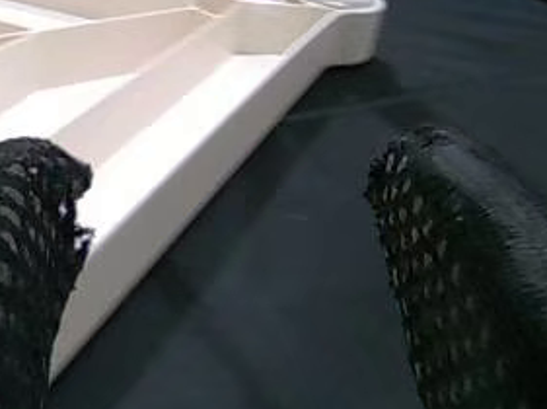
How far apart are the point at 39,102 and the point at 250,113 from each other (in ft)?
0.324

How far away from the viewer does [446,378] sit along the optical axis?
8.1 cm

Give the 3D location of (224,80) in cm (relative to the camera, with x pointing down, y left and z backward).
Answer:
(-6.3, 2.5, -39.3)

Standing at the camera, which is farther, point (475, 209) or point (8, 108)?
point (8, 108)

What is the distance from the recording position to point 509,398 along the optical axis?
7.0 centimetres

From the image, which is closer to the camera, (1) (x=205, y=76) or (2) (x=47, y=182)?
(2) (x=47, y=182)

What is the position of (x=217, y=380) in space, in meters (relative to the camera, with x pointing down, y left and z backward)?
(0.050, 0.017, -0.230)

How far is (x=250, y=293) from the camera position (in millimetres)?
266

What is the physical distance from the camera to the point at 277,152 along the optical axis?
35.0cm

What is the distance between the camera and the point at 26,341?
2.69 inches

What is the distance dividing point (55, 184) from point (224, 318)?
0.172 metres

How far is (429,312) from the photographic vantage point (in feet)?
0.280

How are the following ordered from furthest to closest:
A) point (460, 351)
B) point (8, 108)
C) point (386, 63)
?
point (386, 63) → point (8, 108) → point (460, 351)

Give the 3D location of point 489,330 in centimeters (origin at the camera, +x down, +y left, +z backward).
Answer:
(1.1, -1.8, -7.2)

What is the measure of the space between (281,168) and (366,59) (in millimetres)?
150

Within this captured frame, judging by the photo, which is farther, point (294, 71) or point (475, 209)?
point (294, 71)

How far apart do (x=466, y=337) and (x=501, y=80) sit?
42.2 cm

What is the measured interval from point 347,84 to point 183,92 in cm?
10.7

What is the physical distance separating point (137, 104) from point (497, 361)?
0.266 metres

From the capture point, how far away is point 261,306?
0.261 metres

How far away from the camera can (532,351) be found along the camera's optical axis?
0.220 feet

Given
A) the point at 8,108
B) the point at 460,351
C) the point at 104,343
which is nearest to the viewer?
the point at 460,351

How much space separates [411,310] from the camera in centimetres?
9.0
